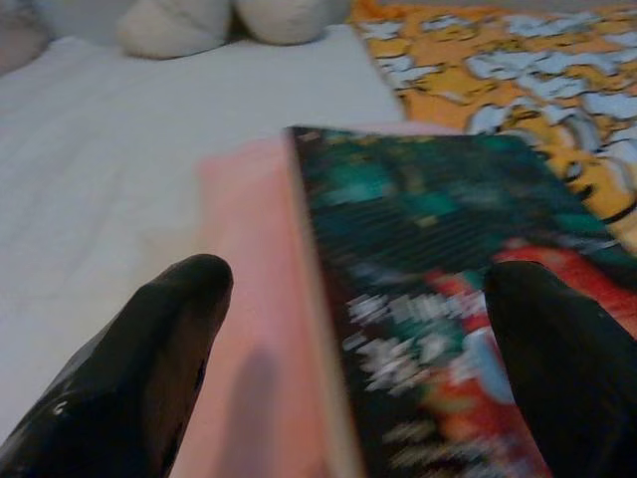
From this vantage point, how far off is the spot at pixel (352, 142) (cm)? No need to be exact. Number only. 21
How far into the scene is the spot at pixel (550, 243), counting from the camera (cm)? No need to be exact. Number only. 17
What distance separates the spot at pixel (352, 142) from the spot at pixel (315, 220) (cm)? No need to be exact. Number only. 7
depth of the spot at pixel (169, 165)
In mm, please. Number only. 520
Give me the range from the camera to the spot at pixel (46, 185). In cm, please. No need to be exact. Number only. 49
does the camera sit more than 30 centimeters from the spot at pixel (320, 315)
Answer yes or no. No
